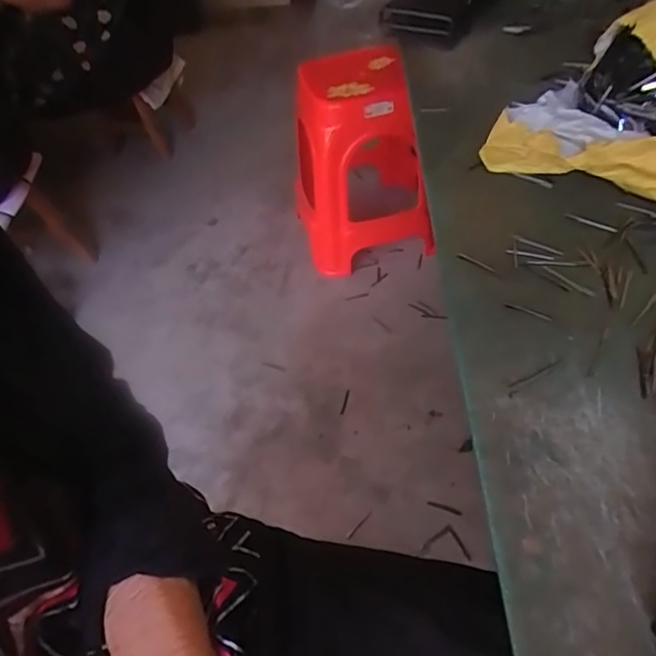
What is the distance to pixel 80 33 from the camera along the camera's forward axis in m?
1.695

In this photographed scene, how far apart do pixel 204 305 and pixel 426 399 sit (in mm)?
703

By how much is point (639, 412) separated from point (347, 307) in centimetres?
101.8

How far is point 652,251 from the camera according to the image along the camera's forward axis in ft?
2.070

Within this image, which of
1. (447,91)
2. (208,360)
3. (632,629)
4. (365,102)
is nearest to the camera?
(632,629)

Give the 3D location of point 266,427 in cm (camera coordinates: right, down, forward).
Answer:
(-14.3, 23.0, 122.4)

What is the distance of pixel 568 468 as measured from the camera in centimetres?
44.1

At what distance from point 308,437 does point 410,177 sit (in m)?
0.903

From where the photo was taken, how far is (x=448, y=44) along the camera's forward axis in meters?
1.001

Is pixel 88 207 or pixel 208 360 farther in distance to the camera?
pixel 88 207

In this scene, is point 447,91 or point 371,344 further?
point 371,344

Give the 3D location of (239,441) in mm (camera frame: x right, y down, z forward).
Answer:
(-203, 261, 1218)

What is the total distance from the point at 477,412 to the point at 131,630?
13.07 inches

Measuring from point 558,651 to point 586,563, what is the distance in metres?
0.067

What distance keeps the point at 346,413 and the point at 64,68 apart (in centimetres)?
147.0

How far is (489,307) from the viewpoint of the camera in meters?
0.581

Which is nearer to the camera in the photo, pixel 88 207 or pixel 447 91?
pixel 447 91

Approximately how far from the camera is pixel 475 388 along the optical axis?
0.506 m

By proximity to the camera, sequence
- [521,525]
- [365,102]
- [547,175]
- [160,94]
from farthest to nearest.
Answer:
[160,94] → [365,102] → [547,175] → [521,525]

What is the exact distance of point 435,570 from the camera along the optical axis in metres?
0.504

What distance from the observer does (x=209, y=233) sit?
1.762 m

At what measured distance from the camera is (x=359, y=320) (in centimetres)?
139.7

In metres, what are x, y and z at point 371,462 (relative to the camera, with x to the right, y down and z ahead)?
(0.092, 0.286, 1.131)
